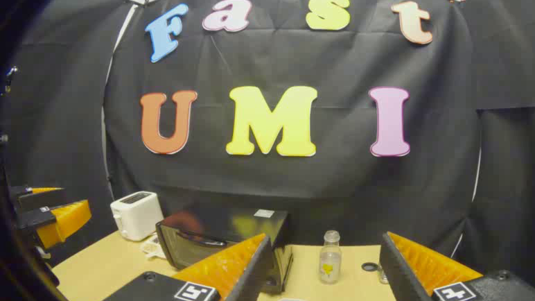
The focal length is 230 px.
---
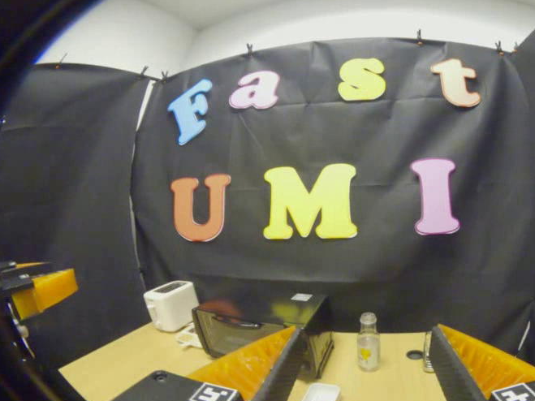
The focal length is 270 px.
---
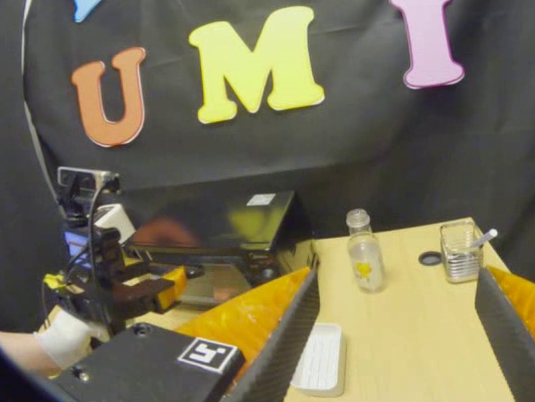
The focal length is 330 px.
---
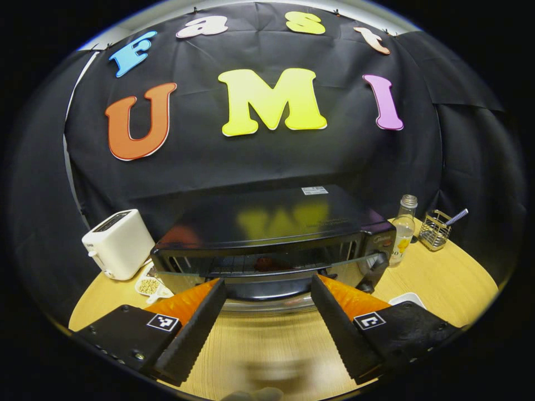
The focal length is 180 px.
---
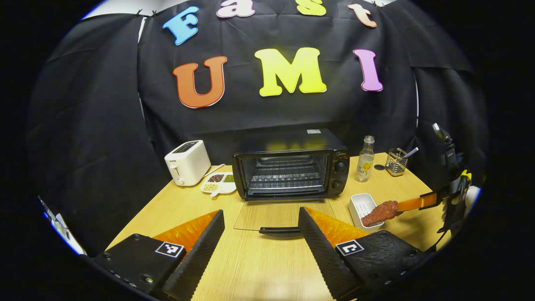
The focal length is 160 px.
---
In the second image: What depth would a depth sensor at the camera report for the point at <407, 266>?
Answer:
Approximately 77.8 cm
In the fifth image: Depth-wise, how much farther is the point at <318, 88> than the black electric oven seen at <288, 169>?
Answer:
Approximately 10.1 cm
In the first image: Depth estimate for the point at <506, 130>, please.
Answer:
Approximately 43.3 cm
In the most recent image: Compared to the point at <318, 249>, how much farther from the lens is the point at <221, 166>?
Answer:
Approximately 62.2 cm
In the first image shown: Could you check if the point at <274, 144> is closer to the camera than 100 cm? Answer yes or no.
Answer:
Yes
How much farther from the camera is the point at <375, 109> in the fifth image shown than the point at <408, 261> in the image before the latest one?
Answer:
37.0 cm
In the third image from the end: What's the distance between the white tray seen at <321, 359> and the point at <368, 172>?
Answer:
Approximately 57.2 cm
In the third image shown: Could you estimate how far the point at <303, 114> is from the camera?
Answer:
Approximately 81.2 cm
